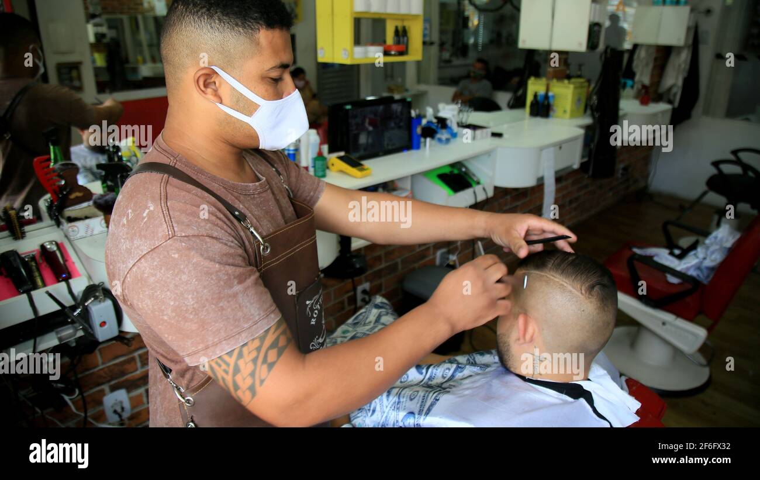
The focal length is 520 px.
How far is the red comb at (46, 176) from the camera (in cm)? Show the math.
Edge pixels: (37, 156), (58, 200)
Physical size ≈ 16.8 cm
Size in pixels = √((58 − 37)² + (200 − 156)²) = 49 px
Distance = focal length × physical size ÷ size in pixels = 520 × 16.8 ÷ 49 = 178.3 cm
